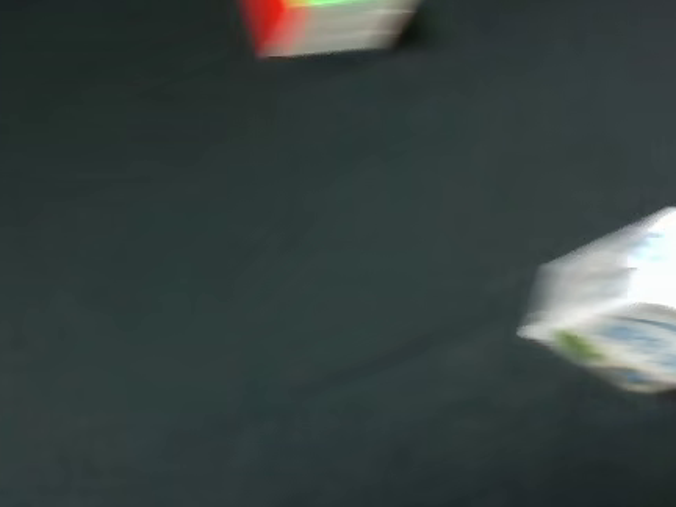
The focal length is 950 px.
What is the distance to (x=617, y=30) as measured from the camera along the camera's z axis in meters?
0.535

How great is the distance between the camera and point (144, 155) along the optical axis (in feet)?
1.390

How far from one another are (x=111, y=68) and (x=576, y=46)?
0.820 ft

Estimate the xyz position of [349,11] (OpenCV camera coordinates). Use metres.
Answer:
(0.005, -0.110, 0.438)

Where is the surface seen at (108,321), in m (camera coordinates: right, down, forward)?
(-0.097, 0.029, 0.403)

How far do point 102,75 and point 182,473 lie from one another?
177mm

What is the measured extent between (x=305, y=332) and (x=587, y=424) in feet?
0.488

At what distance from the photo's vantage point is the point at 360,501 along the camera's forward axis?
1.378ft

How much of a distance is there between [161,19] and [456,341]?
0.667ft

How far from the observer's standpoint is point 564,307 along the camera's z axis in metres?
0.426

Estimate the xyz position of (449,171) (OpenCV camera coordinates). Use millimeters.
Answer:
(56, -41, 477)

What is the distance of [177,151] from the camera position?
43.0cm

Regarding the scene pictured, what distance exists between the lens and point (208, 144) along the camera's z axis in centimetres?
43.6

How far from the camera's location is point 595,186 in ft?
1.658

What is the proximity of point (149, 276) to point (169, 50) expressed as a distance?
4.15 inches

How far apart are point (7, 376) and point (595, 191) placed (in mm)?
307

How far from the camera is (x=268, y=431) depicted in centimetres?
41.5

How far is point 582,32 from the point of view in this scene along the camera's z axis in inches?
20.70
